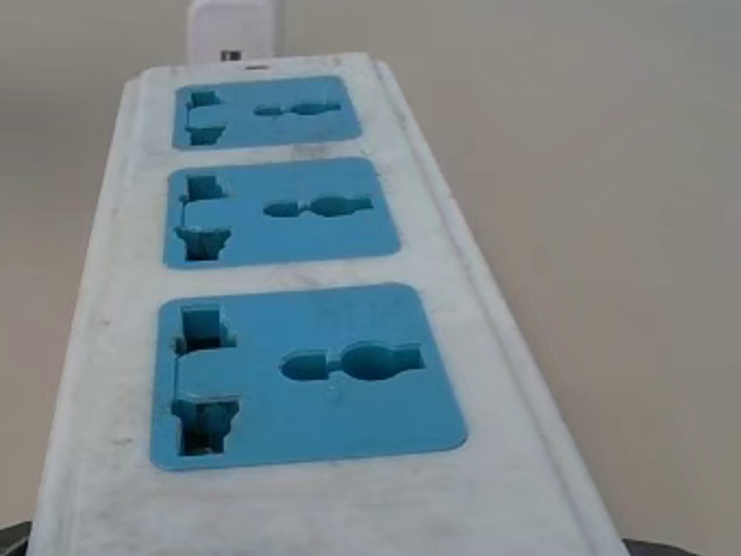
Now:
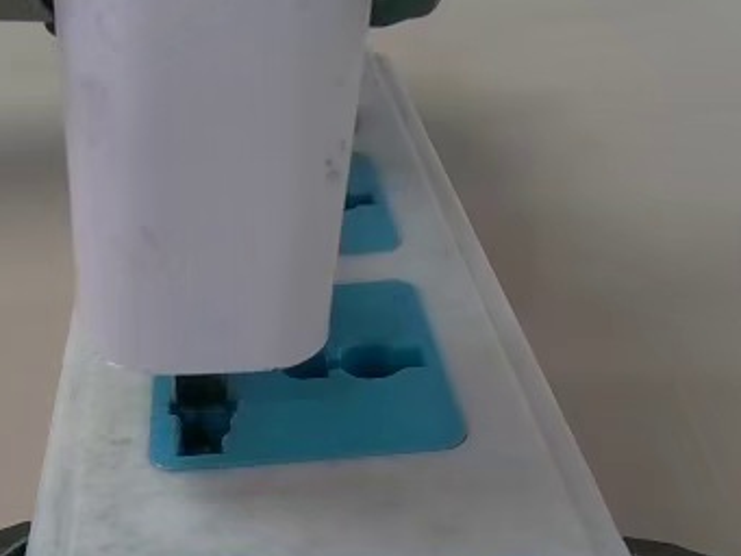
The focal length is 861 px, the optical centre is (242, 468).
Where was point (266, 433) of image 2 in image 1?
moved
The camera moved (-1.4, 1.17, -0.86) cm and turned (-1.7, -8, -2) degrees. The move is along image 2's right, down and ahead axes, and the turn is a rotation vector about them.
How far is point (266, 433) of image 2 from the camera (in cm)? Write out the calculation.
In image 1: it moved, so can't triangulate
Estimated depth ≈ 9.0 cm
